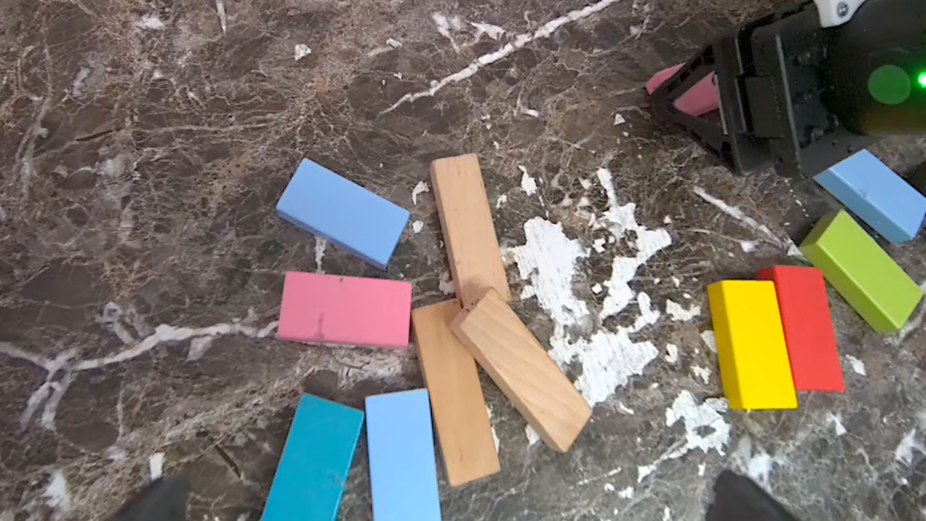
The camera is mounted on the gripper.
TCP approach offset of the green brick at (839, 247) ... 0.197 meters
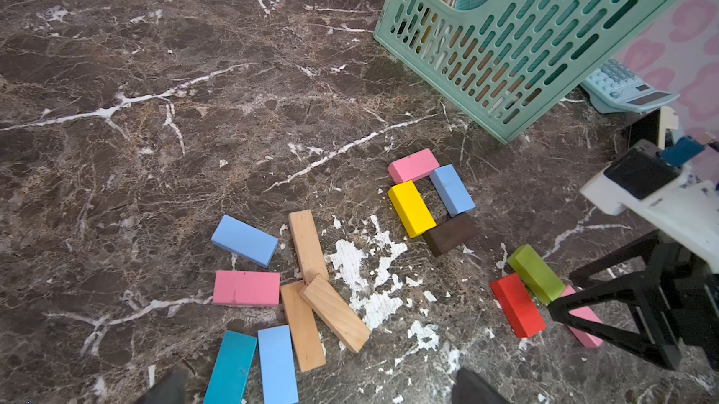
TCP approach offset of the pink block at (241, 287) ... 0.151 meters
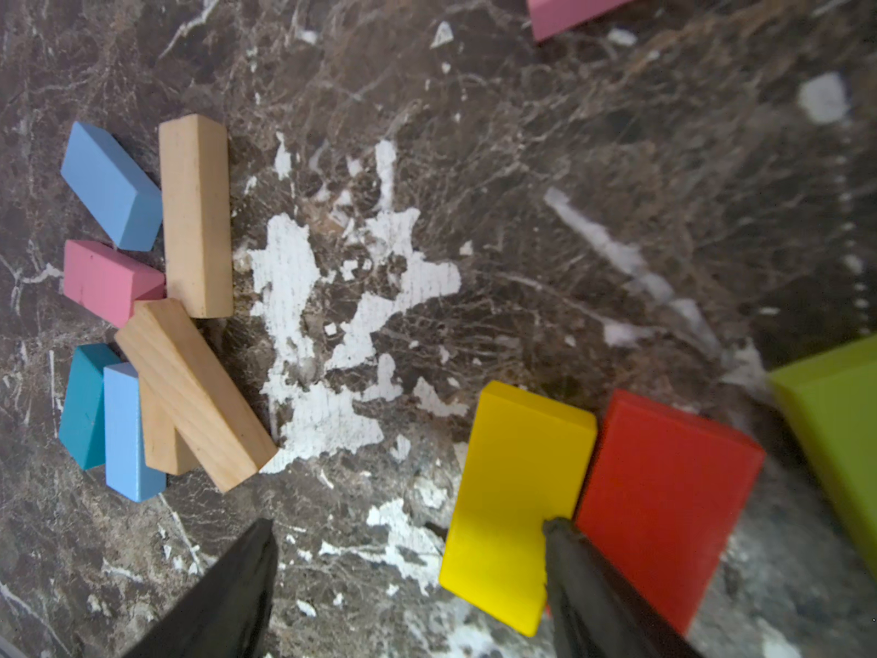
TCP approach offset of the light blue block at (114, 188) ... 0.115 meters
